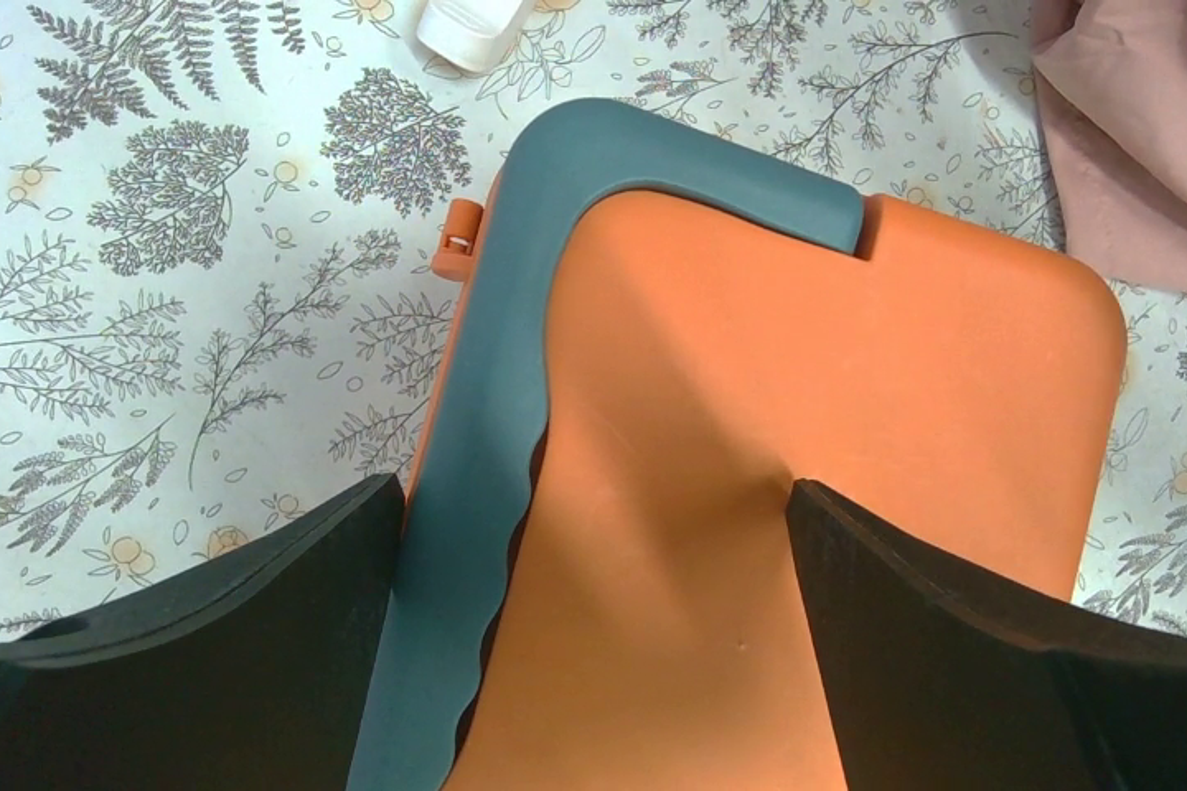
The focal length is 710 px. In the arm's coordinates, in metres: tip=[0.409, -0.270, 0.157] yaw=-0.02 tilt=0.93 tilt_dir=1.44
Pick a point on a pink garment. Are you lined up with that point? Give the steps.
Pink garment: at (1171, 107)
Going straight down, the gripper lands at: (598, 492)
Offset right in the image ~ 0.247 m
Offset up in the image ~ 0.145 m
Image right, in the arm's axes = (cos(yaw), sin(yaw)) = (cos(-0.02), sin(-0.02)) = (1.000, -0.020)
Image up, in the arm's axes = (-sin(yaw), cos(yaw)) = (0.020, 1.000)
Move = offset right * image right + offset up * image up = 0.247 * (1.000, -0.020) + 0.145 * (0.020, 1.000) = (0.250, 0.140) m
Target = tip + move = (0.409, -0.270) + (0.250, 0.140) = (0.659, -0.130) m
Distance to move = sqrt(0.250**2 + 0.140**2) = 0.287 m
Lined up (within 0.02 m)? 0.287 >= 0.02, so no
